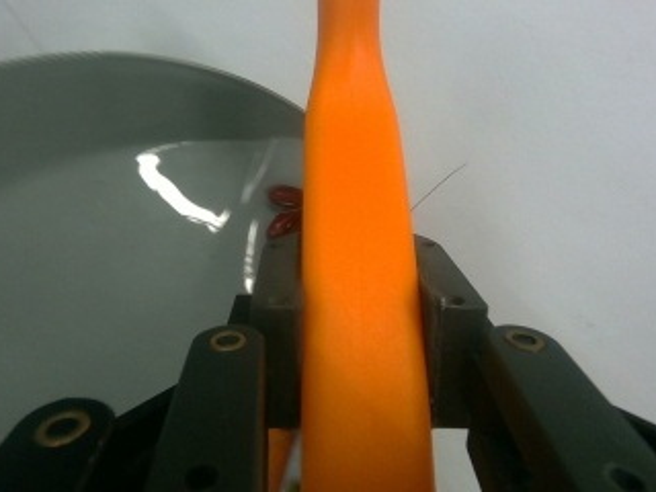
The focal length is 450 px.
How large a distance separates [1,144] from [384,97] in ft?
0.46

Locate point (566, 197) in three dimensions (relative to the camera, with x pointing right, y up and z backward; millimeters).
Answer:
(92, 19, -176)

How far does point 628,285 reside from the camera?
0.527ft

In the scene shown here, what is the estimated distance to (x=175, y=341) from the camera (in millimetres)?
147

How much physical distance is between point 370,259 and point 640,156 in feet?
0.52

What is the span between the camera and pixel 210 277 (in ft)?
0.52

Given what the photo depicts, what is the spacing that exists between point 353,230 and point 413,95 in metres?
0.12

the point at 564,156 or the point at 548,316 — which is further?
the point at 564,156

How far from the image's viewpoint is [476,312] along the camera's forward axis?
7.7cm

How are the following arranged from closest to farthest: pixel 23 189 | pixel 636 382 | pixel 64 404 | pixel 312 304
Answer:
pixel 64 404 → pixel 312 304 → pixel 636 382 → pixel 23 189

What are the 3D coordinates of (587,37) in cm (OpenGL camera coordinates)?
(12.3, 9.9, -21.6)

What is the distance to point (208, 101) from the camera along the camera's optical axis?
6.89 inches

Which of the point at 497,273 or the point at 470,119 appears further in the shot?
the point at 470,119

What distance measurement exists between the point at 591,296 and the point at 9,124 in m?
0.22

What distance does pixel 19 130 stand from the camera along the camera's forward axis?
0.16m

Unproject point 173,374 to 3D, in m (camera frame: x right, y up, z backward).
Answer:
(-0.050, -0.042, -0.142)

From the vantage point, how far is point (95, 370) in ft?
0.47

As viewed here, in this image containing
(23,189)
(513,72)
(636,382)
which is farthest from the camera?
(513,72)

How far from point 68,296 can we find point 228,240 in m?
0.06

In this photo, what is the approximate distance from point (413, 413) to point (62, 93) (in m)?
0.16

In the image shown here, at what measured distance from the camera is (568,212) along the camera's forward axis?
0.567 ft

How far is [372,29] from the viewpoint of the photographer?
125mm

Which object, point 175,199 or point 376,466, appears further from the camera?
point 175,199
